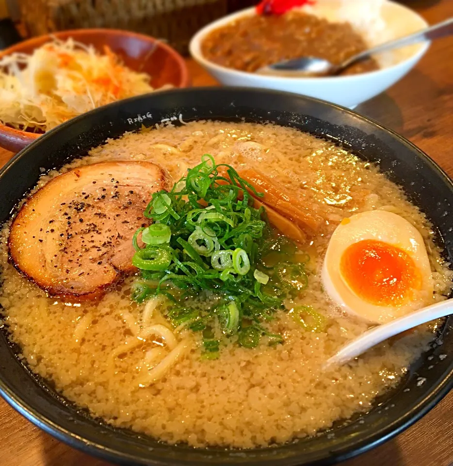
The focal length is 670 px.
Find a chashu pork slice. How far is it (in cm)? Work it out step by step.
Pixel: (84, 227)
Edges: (29, 276), (154, 164)
Size in the image = √((154 - 29)² + (276 - 164)²) = 168 px
Real size ≈ 7.5 cm
Distance = focal length × real size / size in the image = 670 × 7.5 / 168 = 29.9 cm
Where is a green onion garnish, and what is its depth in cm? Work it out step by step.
Pixel: (215, 259)
Edges: (177, 182), (258, 343)
Size in the image = √((258 - 177)² + (343 - 182)²) = 180 px
Real size ≈ 7.6 cm
Distance = focal length × real size / size in the image = 670 × 7.6 / 180 = 28.3 cm
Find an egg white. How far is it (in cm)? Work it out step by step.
Pixel: (387, 235)
Edges: (373, 210), (379, 323)
Size in the image = √((379 - 373)² + (323 - 210)²) = 113 px
Real size ≈ 4.8 cm
Distance = focal length × real size / size in the image = 670 × 4.8 / 113 = 28.5 cm
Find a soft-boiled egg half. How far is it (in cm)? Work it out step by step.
Pixel: (377, 266)
Edges: (341, 222), (413, 310)
Size in the image = √((413 - 341)² + (310 - 222)²) = 114 px
Real size ≈ 4.8 cm
Distance = focal length × real size / size in the image = 670 × 4.8 / 114 = 28.2 cm
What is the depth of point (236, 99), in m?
0.35
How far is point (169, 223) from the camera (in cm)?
28.8
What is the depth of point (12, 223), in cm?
30.1
